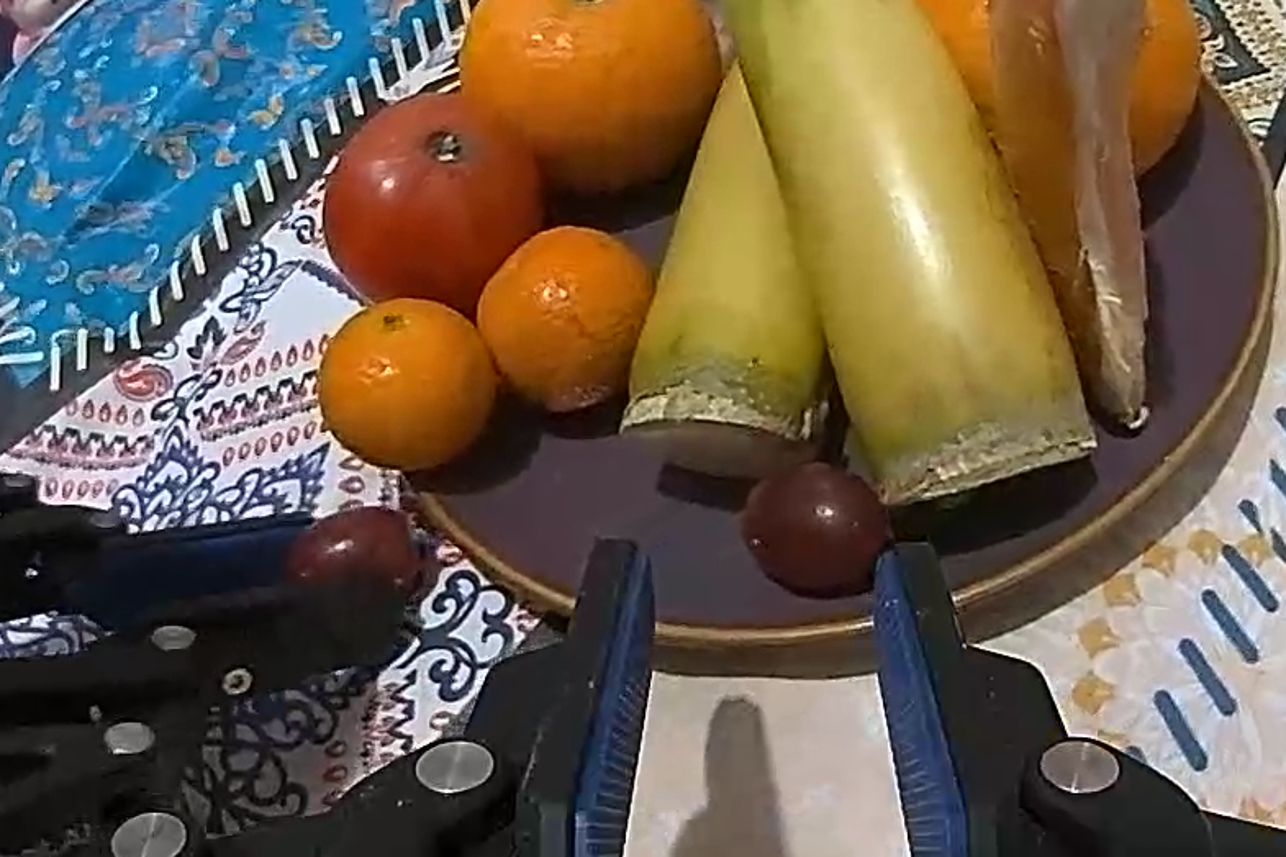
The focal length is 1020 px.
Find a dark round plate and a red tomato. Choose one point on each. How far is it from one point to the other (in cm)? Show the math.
Dark round plate: at (541, 485), depth ≈ 19.2 cm
Red tomato: at (433, 197), depth ≈ 19.2 cm
Difference in the image plane ≈ 6.0 cm
Depth difference = 19.2 - 19.2 = 0.0 cm
Distance = sqrt(difference in the image plane^2 + depth difference^2) = sqrt(6.0^2 + 0.0^2) = 6.0 cm
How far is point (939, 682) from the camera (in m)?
0.09
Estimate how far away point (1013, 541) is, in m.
0.15
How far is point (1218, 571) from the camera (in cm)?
15.6
